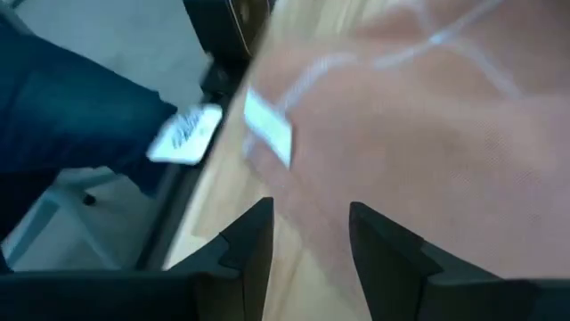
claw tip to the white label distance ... 0.07 m
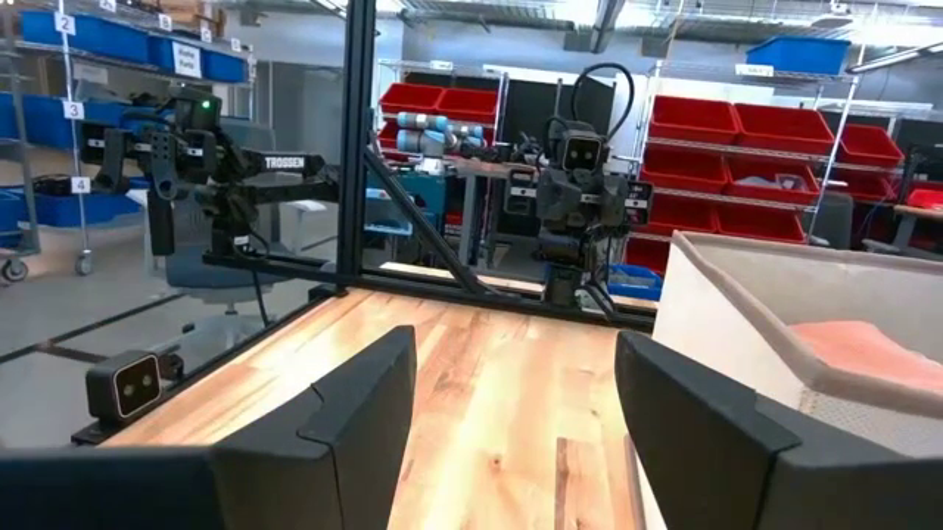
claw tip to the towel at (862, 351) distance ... 0.34 m
